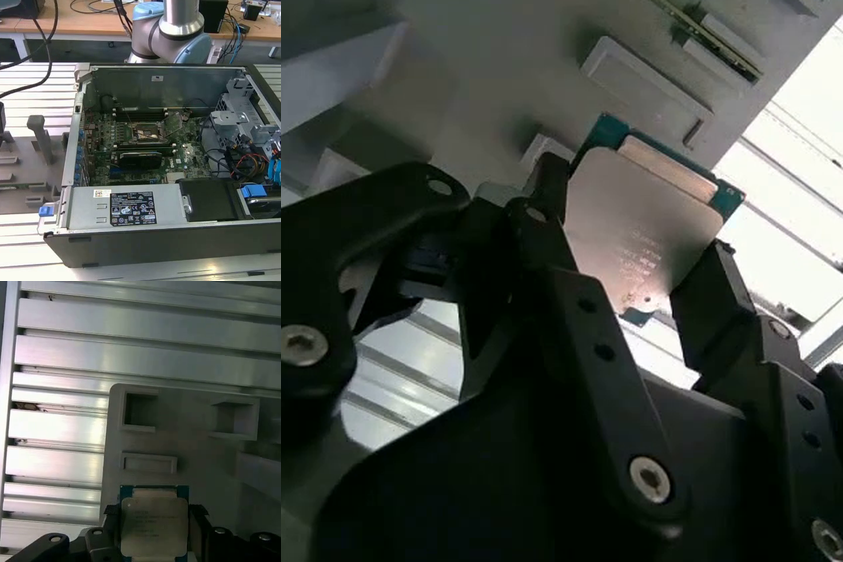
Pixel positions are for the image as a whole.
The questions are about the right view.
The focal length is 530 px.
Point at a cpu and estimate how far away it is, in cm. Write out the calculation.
Pixel: (640, 227)
Opposite edges: (568, 184), (694, 263)
Apparent size = sqrt((694 - 568)**2 + (263 - 184)**2) = 149 px
Actual size ~ 4.1 cm
Distance = focal length * actual size / apparent size = 530 * 4.1 / 149 = 14.6 cm
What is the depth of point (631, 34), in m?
0.212
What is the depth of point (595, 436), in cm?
6.3
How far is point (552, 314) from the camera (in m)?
0.081
